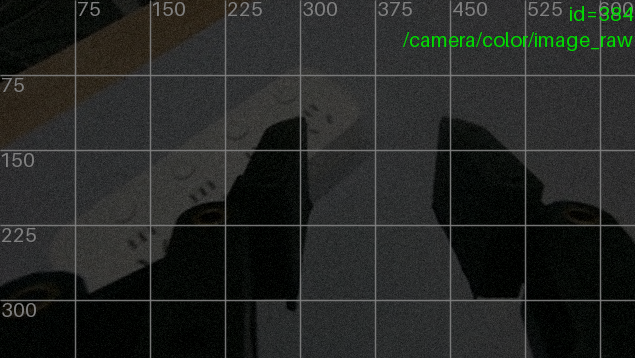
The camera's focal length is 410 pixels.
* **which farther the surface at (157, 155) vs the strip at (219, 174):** the surface at (157, 155)
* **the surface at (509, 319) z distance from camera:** 22.4 cm
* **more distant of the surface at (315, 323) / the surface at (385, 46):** the surface at (385, 46)
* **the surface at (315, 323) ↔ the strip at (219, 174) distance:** 10.6 cm
